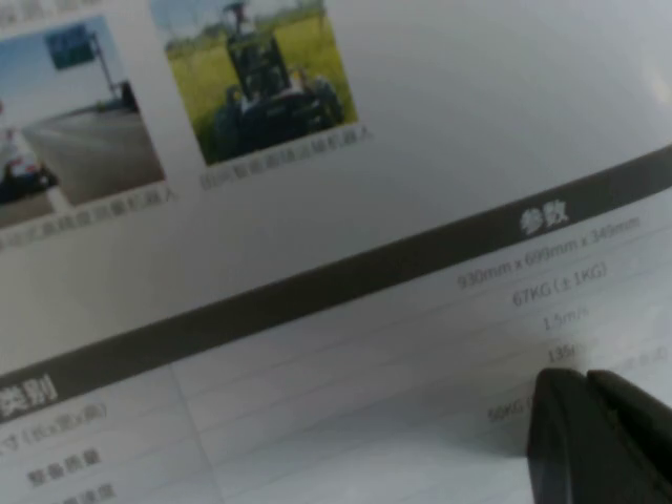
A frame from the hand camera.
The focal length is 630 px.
the depth at the surface at column 343, row 309? Round it.
10 cm
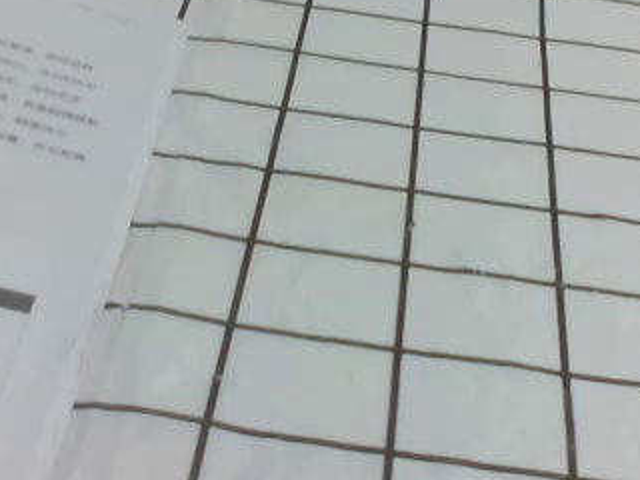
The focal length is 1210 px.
the depth at the surface at column 271, row 181? Round it.
40 cm
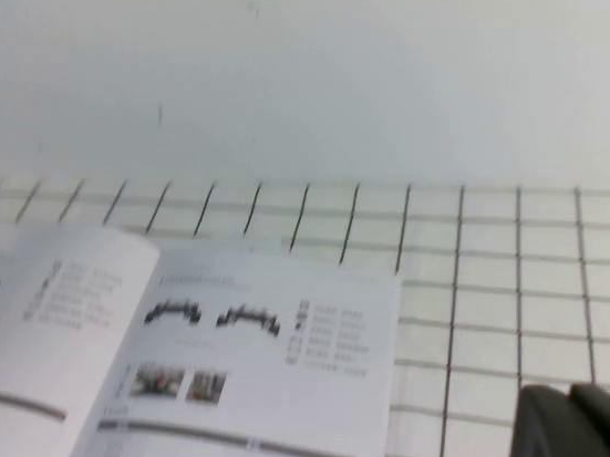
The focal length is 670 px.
the depth at the surface at column 117, row 93? Round it.
59 cm
